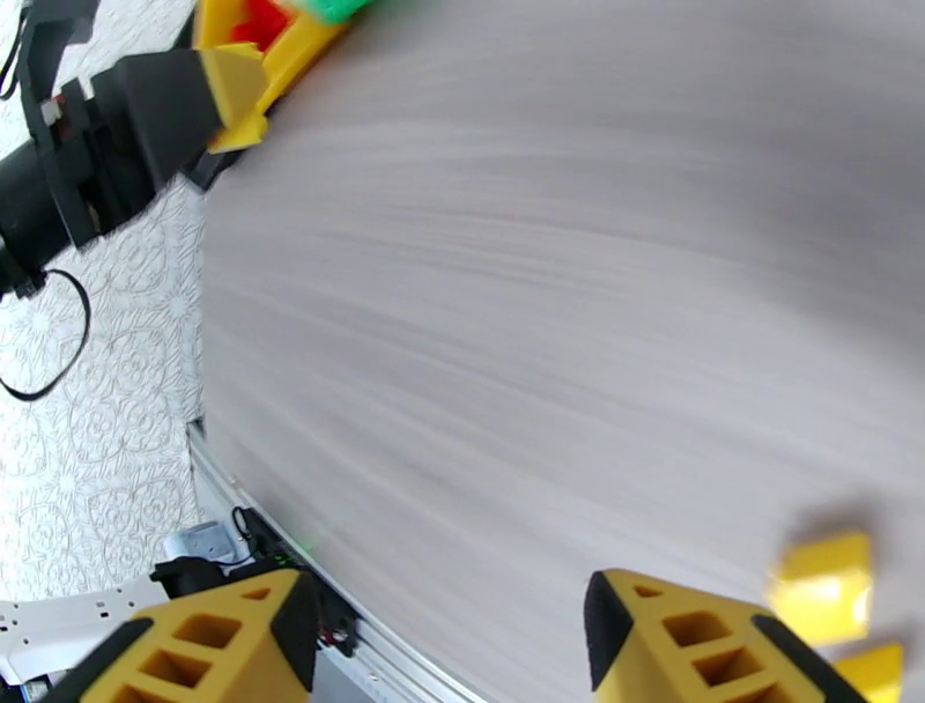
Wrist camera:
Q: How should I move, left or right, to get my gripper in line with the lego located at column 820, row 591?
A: Right
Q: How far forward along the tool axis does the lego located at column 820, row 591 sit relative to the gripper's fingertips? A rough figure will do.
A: 1 centimeter
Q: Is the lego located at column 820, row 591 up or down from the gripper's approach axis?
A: Down
